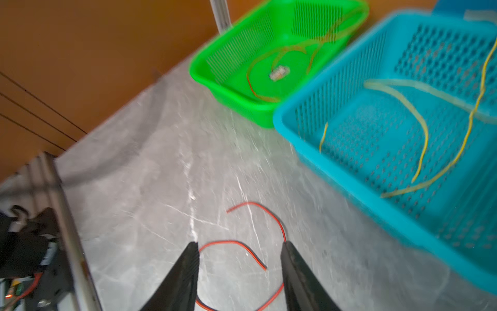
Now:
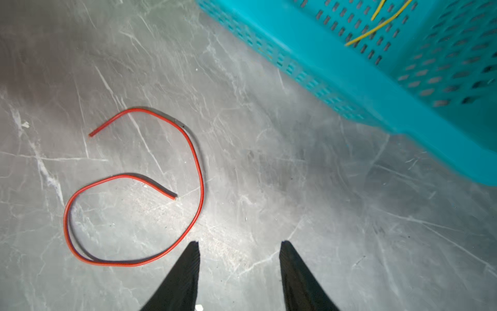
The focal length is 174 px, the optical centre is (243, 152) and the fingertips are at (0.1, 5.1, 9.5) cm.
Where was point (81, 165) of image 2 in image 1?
[212, 228]
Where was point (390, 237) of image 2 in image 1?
out of view
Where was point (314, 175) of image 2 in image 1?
[380, 287]
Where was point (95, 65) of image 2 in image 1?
[237, 176]
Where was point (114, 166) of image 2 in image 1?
[231, 234]
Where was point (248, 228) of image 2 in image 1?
out of view
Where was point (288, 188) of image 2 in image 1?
[356, 291]
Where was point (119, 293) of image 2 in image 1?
out of view
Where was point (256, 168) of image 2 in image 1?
[328, 265]
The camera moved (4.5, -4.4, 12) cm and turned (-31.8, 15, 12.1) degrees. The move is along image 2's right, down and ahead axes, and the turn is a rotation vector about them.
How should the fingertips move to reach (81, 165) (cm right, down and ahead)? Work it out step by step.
Match in image 1: (212, 228)
Lens distortion: small
Without the rotation = (212, 228) rotated by (31.8, -15, -12.1) degrees = (173, 138)
Shift in x = 173 - 81 = 92 px
Pixels from centre = 173 - 243 = -70 px
Depth = (focal length · move right - pixels from centre · move ahead) / shift = (174 · 4.5 - (-70) · 12) / 92 = (783 - (-840)) / 92 = 1623 / 92 = 17.6 cm
Right of the camera = (x - centre x) · depth / focal length = (81 - 243) · 17.6 / 174 = -16.4 cm
Down from the camera = (y - centre y) · depth / focal length = (165 - 152) · 17.6 / 174 = 1.3 cm
Offset = (right, down, depth) - fingertips = (-16.4, 1.3, 17.6) - (0.1, 5.1, 9.5) = (-16.5, -3.8, 8.1) cm
Between the fingers? no
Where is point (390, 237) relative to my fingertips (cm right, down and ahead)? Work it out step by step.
Match in image 1: out of view, so can't triangulate
Estimated depth ≈ 17.8 cm
Right of the camera ≈ 15.1 cm
Down from the camera ≈ 8.1 cm
Offset = (right, down, depth) - fingertips = (15.1, 8.1, 17.8) - (0.1, 5.1, 9.5) = (15.0, 3.0, 8.3) cm
Between the fingers? no
